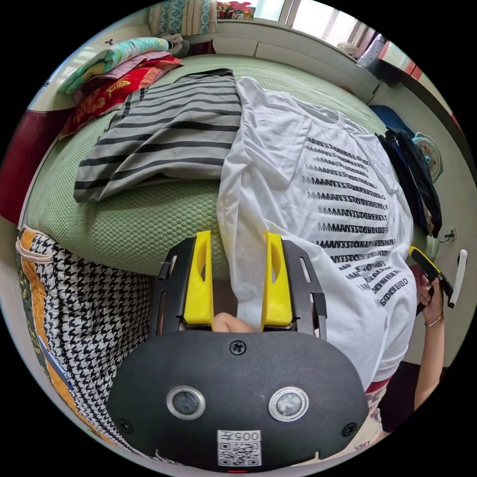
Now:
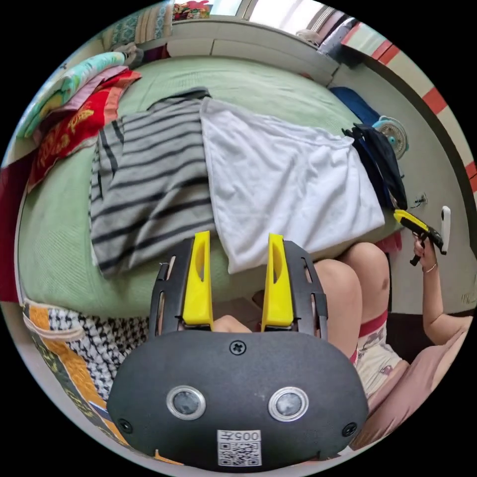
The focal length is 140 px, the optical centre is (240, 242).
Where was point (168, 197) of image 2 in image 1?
[154, 135]
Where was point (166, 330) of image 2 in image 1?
on the gripper
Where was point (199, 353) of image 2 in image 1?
on the gripper
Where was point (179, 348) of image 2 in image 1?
on the gripper
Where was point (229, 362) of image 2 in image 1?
on the gripper
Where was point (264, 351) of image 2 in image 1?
on the gripper
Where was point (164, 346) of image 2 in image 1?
on the gripper
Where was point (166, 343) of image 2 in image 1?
on the gripper
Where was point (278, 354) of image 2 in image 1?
on the gripper
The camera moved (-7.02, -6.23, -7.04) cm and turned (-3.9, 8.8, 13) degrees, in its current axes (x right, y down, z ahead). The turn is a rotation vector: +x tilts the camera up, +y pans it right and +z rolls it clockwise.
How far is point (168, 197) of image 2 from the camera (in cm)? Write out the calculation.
In image 1: (154, 135)
Lens distortion: too large to triangulate
Estimated depth ≈ 18.1 cm
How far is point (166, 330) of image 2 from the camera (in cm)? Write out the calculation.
In image 1: it moves with the camera, so can't triangulate
Estimated depth ≈ 5.5 cm
